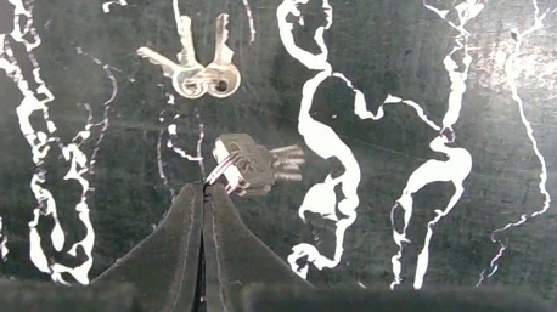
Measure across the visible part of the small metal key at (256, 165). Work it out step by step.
True span ≈ 2.2 cm
Opposite edges: (249, 196), (261, 146)
Span in the image = √((261 - 249)² + (196 - 146)²) = 51 px
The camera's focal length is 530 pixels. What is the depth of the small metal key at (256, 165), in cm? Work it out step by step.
Depth = focal length × true span / span in the image = 530 × 2.2 / 51 = 22.9 cm
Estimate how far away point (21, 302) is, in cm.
3.3
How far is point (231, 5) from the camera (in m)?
0.201
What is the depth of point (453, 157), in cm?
19.5
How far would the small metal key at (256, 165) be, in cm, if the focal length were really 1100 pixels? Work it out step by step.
Depth = focal length × true span / span in the image = 1100 × 2.2 / 51 = 47.5 cm
